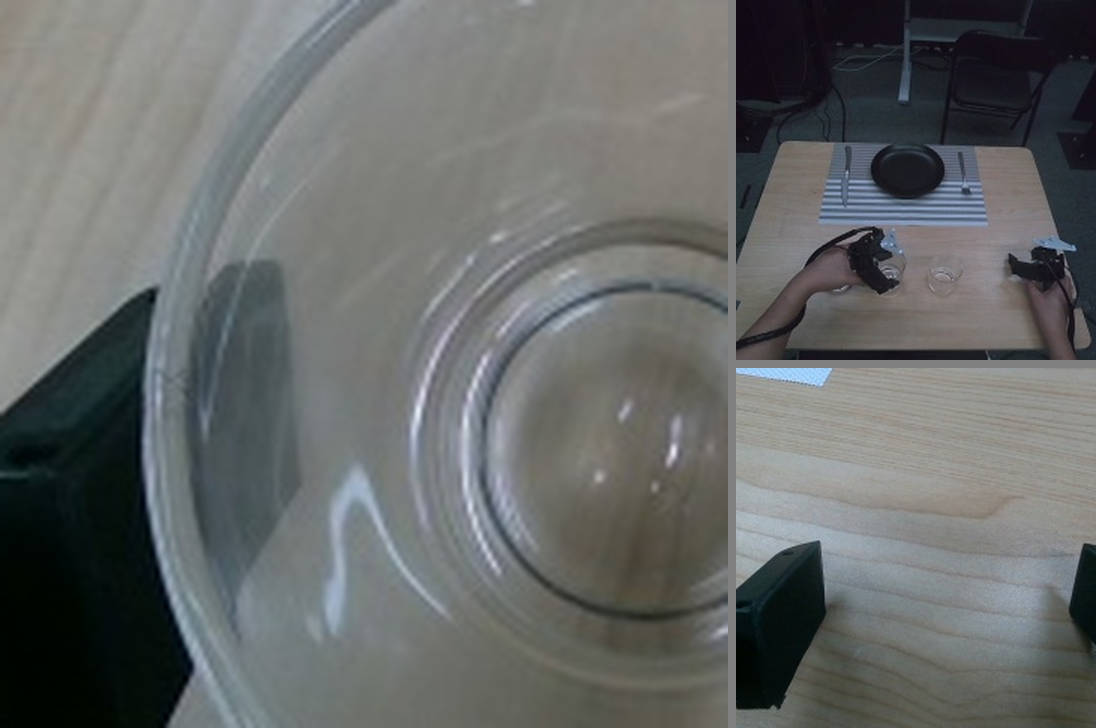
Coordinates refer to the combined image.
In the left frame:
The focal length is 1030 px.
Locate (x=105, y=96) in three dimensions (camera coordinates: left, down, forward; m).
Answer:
(0.044, -0.047, 0.187)

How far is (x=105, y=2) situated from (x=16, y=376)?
0.221 ft

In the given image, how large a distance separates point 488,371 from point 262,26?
82mm

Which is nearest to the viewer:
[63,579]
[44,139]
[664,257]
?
[63,579]

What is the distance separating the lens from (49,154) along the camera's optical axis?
18.8 centimetres

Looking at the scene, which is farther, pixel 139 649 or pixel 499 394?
pixel 499 394

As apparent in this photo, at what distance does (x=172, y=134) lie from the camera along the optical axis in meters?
0.184

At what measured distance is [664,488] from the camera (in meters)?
0.134

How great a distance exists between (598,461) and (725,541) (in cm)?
2.0

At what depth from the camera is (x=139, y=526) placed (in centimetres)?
7.7

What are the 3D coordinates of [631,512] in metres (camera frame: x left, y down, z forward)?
(-0.036, 0.020, 0.135)

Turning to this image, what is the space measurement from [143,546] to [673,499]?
0.079 m

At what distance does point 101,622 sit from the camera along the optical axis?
0.236 feet

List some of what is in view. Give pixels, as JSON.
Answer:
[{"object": "clear glass", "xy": [707, 366]}]

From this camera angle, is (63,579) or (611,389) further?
(611,389)

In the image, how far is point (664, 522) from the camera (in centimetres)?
13.4

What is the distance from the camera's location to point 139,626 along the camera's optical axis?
3.01 inches

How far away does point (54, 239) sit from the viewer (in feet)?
0.612
